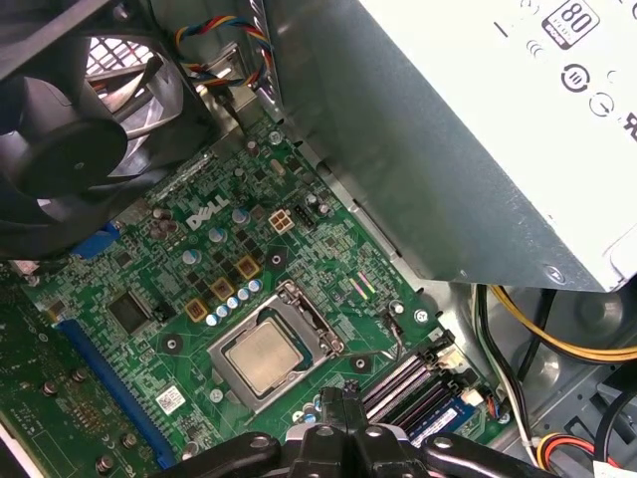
**Question:** Let me know how far beyond the power supply @ (467, 129) the green motherboard @ (150, 268) sits along the viewing direction. Give it in metres.
**Answer:** ~0.136 meters.

**Question:** i need the depth for the spot at (47, 122)
Give it in metres.
**Answer:** ~0.112 meters.

**Question:** Need to know the nearer one: the cpu @ (268, 355) or the spot at (2, 100).
**Answer:** The spot at (2, 100).

**Question:** how far away is the spot at (361, 294) from the camera in this shot
Give it in metres.
**Answer:** ~0.226 meters.

